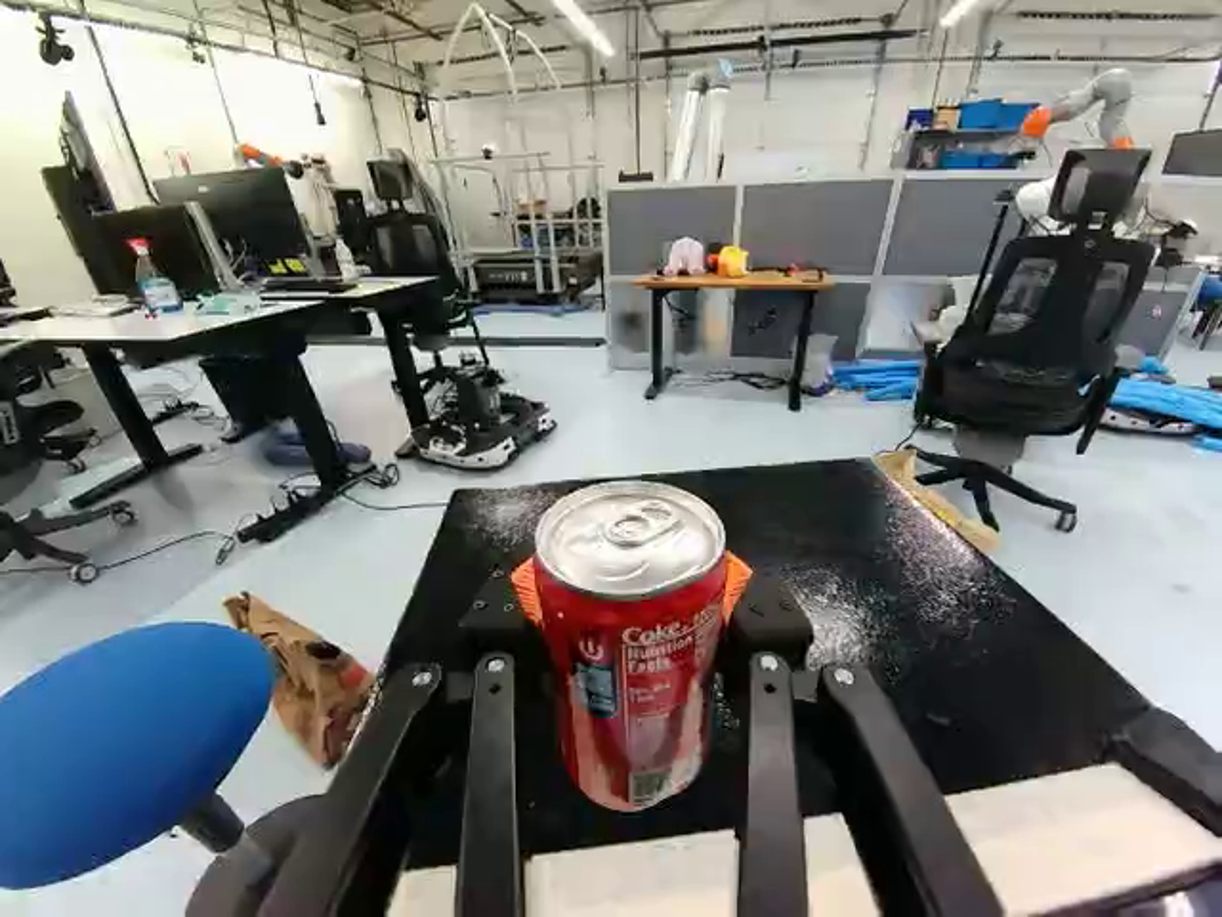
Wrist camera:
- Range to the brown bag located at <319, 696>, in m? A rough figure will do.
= 0.93
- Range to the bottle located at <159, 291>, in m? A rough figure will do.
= 1.58
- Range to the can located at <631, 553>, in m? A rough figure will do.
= 0.13
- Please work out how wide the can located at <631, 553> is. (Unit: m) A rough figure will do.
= 0.05
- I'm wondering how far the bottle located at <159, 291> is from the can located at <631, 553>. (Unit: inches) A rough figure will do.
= 91
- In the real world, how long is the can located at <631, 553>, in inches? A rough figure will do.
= 4
